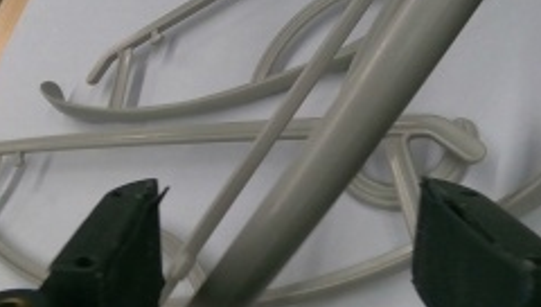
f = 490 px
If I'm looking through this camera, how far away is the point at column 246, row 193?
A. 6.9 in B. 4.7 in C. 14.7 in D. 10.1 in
D
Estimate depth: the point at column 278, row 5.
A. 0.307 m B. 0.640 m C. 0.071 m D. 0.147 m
A
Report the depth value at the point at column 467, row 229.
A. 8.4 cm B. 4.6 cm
A
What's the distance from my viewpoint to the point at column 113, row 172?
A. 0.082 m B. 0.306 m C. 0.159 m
B
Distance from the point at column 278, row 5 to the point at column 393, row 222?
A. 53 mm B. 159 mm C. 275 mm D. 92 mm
B
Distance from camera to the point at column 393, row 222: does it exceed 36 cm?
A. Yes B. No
B
